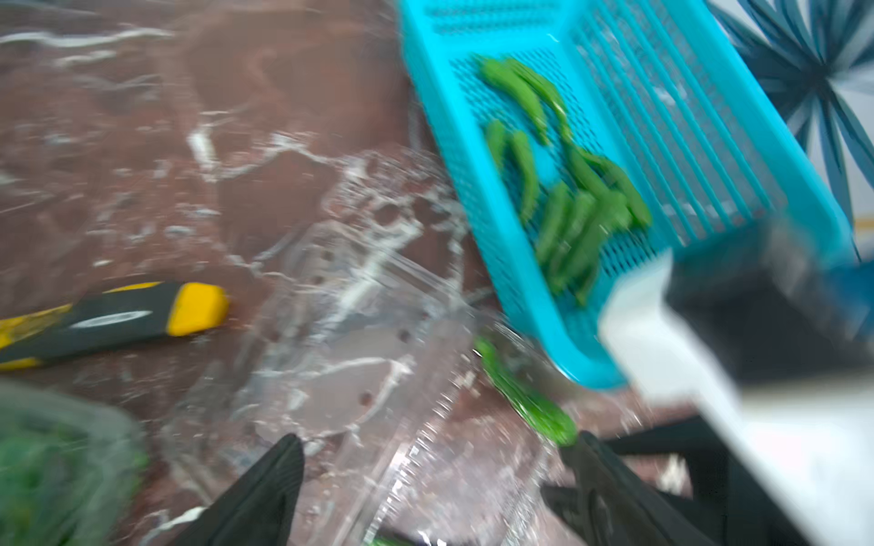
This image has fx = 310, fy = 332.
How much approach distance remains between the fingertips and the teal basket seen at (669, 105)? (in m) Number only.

0.262

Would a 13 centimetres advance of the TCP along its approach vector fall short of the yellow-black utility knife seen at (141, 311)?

Nope.

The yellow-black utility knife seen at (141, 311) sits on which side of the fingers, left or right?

left

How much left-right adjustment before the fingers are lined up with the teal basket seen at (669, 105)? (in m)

0.221 right

